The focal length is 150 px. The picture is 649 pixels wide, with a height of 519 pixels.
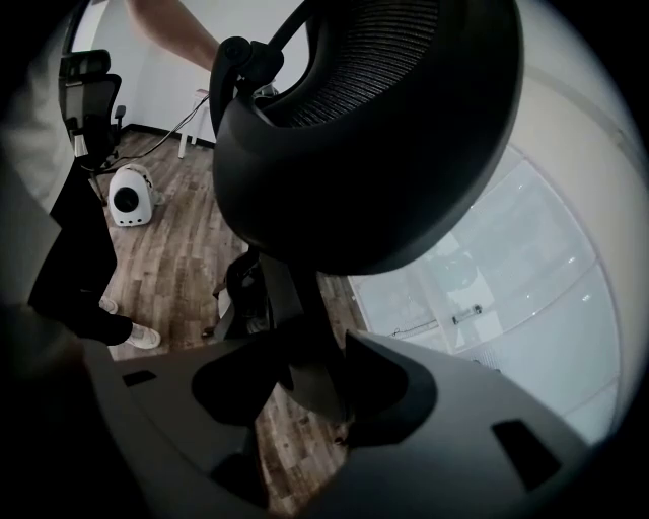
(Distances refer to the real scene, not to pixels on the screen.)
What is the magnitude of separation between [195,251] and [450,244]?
219.0 cm

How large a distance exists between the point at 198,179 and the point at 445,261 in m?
2.69

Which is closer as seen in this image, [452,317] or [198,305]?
[198,305]

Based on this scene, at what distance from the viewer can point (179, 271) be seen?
84.0cm

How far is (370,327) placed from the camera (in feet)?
5.50

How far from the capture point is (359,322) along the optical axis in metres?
1.68

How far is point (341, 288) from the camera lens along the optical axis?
1.82 metres

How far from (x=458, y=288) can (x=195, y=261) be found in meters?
2.17

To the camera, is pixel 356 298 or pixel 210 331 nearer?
pixel 210 331

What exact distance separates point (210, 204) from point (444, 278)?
93.04 inches

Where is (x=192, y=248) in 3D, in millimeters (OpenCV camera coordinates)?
(-1005, -73, 975)

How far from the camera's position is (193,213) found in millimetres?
1115

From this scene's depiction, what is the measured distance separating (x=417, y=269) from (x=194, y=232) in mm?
2077

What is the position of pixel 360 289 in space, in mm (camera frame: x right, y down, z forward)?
(483, 393, 1879)

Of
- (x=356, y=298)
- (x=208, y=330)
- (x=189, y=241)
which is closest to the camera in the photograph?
(x=208, y=330)

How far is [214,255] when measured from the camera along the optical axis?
1.08 meters

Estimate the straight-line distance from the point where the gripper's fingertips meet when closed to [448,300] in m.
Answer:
1.57

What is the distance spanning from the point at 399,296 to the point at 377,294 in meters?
0.26

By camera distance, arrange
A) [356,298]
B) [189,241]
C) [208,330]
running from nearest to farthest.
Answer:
[208,330]
[189,241]
[356,298]

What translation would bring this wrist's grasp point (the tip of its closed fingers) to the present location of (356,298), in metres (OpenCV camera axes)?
(0.443, 0.460, 1.783)

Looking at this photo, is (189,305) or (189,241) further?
(189,241)

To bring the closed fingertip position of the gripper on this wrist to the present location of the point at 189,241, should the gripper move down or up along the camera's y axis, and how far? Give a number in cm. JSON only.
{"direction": "up", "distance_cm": 18.4}

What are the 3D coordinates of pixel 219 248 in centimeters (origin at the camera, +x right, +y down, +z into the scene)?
(-85.5, -7.9, 113.7)

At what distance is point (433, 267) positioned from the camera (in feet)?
4.21

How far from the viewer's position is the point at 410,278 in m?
1.44

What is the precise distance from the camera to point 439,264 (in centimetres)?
124.4

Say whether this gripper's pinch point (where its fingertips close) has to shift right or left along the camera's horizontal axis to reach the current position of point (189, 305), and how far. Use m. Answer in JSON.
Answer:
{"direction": "left", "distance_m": 0.853}
